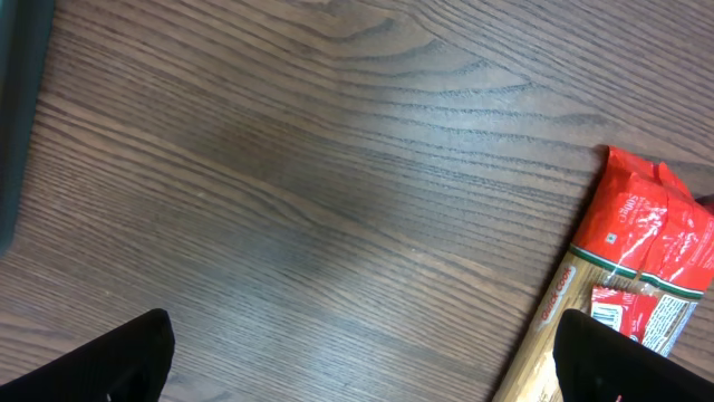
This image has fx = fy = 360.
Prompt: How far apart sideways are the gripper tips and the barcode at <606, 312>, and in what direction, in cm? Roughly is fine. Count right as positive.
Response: +15

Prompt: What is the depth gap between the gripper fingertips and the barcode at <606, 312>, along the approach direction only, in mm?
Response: 93

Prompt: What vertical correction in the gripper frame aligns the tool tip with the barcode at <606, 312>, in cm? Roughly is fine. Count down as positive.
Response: +8

